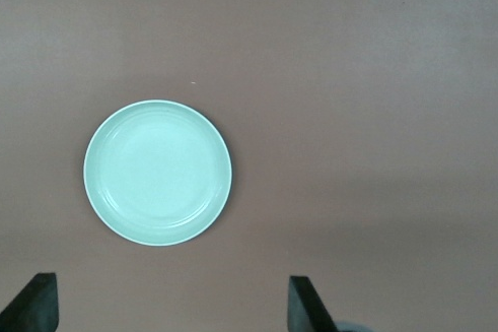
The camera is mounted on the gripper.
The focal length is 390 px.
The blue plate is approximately 199 mm in width.
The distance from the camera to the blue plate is 543 mm.
